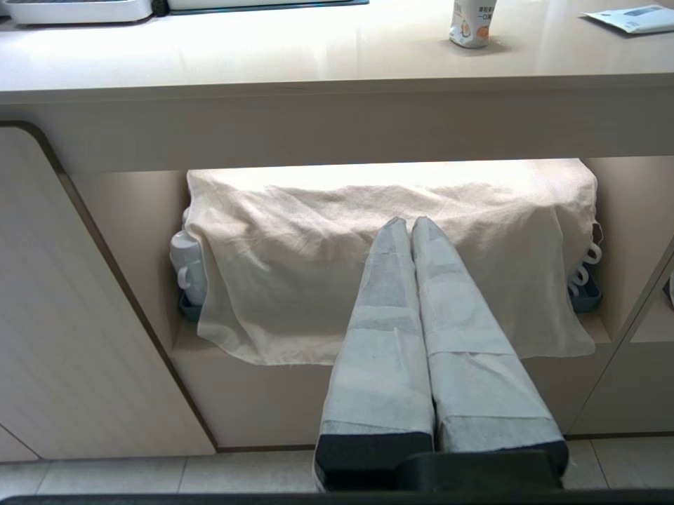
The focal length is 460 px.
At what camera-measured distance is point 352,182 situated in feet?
2.75

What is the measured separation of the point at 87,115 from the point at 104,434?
787mm

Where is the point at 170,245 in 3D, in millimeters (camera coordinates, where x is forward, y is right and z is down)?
(820, -286, -12)

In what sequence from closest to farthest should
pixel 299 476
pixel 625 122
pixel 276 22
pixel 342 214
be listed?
pixel 625 122 → pixel 276 22 → pixel 342 214 → pixel 299 476

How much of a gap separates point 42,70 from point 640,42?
711 mm

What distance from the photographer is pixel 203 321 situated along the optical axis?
85.8 centimetres

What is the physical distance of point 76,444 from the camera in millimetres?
1075

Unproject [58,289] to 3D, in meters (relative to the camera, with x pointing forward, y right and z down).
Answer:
(0.722, -0.418, 0.056)

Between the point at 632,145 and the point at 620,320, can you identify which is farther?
the point at 620,320

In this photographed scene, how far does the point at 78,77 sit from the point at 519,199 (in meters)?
0.66

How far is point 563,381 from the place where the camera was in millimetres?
887

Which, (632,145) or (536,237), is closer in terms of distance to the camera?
(632,145)

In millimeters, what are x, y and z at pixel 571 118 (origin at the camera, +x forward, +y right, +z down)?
(507, 270, -154)

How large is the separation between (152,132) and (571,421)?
1022 millimetres

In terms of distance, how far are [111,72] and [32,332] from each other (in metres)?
0.50

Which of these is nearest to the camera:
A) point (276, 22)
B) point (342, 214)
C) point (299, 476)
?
point (276, 22)

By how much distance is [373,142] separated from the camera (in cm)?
54.0

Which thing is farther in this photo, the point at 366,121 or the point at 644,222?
the point at 644,222

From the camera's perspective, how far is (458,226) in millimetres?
781

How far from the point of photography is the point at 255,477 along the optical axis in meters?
1.08

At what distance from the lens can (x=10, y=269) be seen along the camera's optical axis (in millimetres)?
698

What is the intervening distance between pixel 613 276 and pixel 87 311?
2.952 ft

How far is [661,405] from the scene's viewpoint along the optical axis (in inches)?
37.47
